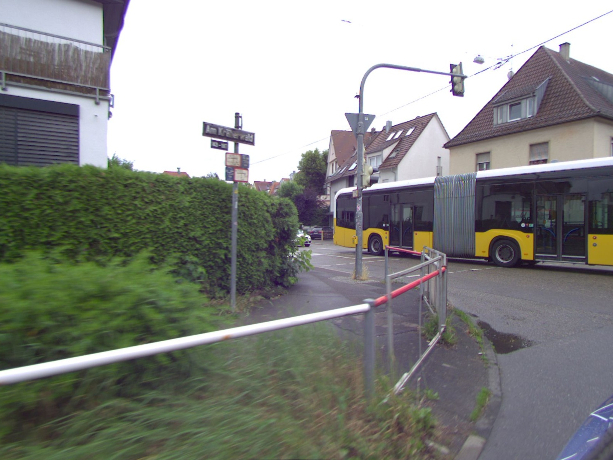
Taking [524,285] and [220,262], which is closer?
[220,262]

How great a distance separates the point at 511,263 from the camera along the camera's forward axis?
13.0 meters

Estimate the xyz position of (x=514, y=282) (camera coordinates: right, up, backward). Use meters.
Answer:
(5.13, -1.24, -9.53)

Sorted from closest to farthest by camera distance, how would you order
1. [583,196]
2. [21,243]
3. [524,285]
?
[21,243] → [524,285] → [583,196]

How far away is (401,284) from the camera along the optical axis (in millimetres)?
8812

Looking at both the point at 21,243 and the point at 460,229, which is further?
the point at 460,229

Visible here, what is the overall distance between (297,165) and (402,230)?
50.6 m

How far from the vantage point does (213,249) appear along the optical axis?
5938 millimetres

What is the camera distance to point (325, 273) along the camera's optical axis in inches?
424

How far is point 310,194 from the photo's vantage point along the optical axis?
50.9m

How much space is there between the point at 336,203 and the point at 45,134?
14769mm

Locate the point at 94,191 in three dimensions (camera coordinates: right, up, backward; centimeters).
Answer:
(-263, 46, -465)

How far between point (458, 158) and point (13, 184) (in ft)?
99.6

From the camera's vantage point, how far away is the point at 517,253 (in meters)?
12.9

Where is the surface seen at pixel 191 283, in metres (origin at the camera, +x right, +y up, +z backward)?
(-1.94, -0.86, -6.39)

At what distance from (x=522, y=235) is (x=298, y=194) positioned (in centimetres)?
3916

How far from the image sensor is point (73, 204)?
4.49m

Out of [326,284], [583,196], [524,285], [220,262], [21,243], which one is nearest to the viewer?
[21,243]

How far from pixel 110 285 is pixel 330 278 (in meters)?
5.79

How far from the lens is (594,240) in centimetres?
1129

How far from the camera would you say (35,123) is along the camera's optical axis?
7.84 m

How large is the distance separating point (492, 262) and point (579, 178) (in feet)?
13.4

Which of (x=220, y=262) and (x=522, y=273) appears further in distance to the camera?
(x=522, y=273)
